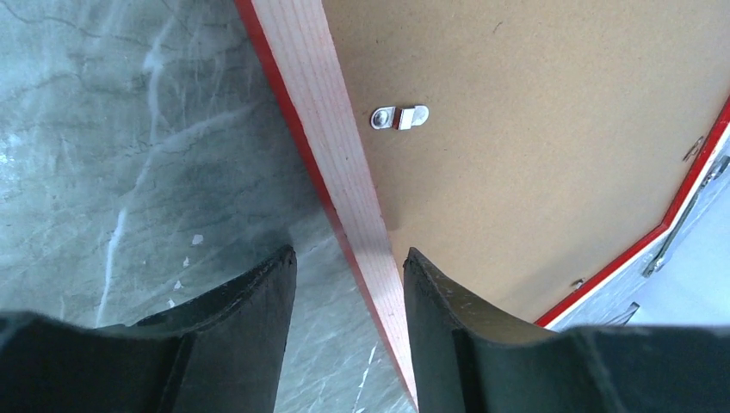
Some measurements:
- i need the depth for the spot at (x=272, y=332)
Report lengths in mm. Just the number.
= 112
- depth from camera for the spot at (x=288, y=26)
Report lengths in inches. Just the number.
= 3.3
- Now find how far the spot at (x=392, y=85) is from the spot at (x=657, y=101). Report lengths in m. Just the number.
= 0.202
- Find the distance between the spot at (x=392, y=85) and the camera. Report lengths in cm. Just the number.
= 11.8
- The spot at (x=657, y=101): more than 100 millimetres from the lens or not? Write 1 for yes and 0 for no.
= 1
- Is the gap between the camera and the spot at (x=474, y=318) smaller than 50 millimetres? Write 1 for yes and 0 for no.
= 0
